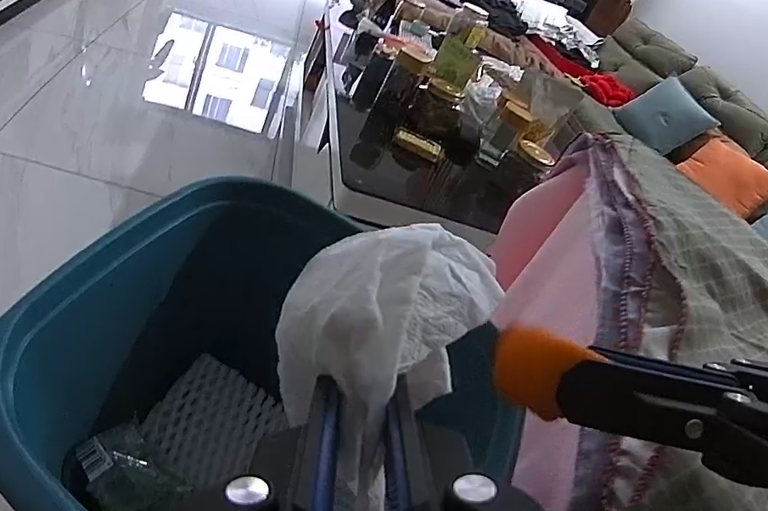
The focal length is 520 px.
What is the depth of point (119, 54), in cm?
160.2
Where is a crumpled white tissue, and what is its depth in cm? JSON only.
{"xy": [383, 305], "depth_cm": 12.5}
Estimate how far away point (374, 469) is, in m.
0.115
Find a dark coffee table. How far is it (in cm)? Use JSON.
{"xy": [366, 169], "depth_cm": 92.5}
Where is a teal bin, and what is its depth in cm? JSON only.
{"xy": [43, 339], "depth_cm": 18.0}
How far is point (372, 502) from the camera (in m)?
0.117
